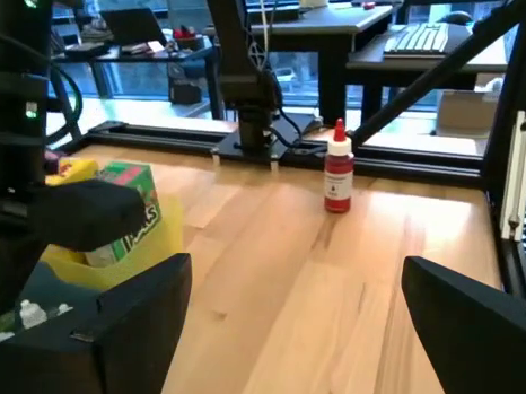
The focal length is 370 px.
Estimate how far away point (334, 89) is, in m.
0.94
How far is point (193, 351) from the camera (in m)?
0.32
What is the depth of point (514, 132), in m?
0.43
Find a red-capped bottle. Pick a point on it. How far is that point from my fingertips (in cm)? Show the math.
Where the fingertips would meet: at (295, 270), depth ≈ 11.0 cm
Red-capped bottle: at (336, 169), depth ≈ 44.7 cm
Forward = object depth − fingertip depth = 44.7 − 11.0 = 33.7 cm
Right of the fingertips ≈ 8.1 cm
Down from the fingertips ≈ -6.4 cm
Distance = √(forward² + right² + down²) = √(33.7² + 8.1² + (-6.4)²) = 35.2 cm
